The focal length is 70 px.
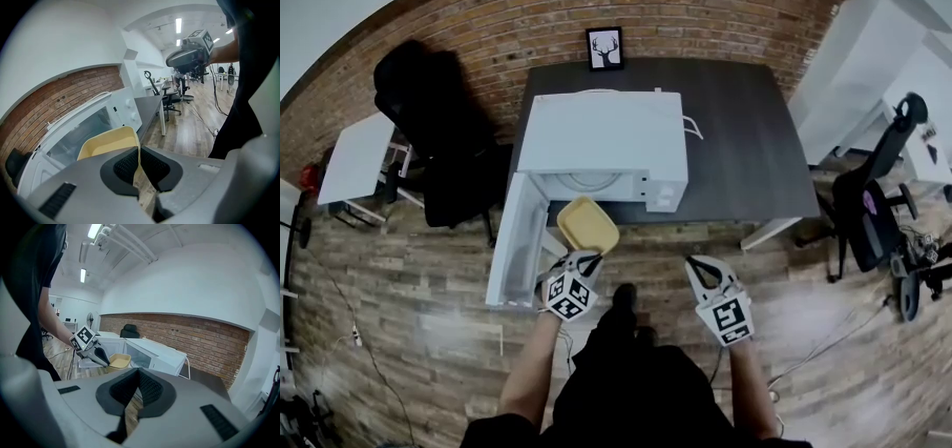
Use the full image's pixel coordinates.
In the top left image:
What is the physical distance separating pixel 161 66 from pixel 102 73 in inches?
154.93

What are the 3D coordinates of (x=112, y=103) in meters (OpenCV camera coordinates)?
(-0.119, -0.038, 0.268)

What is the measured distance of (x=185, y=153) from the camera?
2.453ft

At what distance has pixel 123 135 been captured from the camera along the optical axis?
0.161 metres

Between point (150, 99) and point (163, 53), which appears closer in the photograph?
point (150, 99)

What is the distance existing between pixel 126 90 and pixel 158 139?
107.7 centimetres

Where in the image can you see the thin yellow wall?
[111,142]

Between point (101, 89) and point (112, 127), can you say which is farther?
point (101, 89)

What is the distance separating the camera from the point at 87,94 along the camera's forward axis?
71.7cm

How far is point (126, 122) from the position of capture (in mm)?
314

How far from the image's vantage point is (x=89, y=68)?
2.215 ft

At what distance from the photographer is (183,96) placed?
1940mm

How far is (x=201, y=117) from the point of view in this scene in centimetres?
116.5

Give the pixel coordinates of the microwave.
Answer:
(83, 127)

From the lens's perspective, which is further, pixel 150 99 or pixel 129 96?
pixel 150 99

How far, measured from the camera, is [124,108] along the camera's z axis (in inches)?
11.38

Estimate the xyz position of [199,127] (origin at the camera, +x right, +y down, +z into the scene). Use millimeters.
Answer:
(1123, 299, 994)

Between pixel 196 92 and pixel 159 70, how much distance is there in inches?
89.71

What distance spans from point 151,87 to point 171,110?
2.826ft
